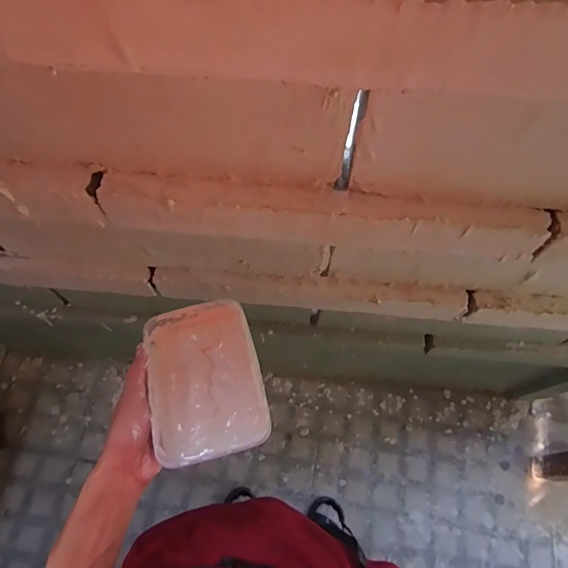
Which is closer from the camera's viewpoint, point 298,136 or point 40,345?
point 298,136

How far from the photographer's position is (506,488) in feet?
4.82

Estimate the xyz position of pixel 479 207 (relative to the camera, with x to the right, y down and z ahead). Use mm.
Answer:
(261, -102, 577)

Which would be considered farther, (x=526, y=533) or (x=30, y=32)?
(x=526, y=533)

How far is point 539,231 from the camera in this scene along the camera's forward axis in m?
0.56

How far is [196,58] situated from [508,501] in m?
1.65

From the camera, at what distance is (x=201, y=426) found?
1.491 ft

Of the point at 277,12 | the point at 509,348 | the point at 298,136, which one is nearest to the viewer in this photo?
the point at 277,12

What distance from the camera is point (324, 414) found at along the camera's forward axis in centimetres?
154.1

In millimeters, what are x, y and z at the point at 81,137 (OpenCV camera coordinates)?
(-256, -187, 549)

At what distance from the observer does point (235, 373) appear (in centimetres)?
47.7

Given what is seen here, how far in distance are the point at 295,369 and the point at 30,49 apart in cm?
131.7

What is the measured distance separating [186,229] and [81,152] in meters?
0.17

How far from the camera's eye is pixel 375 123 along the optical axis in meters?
0.47

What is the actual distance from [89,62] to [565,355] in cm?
119.0

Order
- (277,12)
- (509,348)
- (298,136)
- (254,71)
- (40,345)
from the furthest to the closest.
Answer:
1. (40,345)
2. (509,348)
3. (298,136)
4. (254,71)
5. (277,12)

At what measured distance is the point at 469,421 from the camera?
156.2 cm

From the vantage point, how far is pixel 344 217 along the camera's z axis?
57.1 cm

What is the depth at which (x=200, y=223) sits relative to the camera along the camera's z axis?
595 mm

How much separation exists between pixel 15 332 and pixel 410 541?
1.50 metres

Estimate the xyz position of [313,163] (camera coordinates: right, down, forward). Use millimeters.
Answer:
(37, -151, 542)

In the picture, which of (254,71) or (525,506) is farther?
(525,506)

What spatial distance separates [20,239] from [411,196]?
27.75 inches
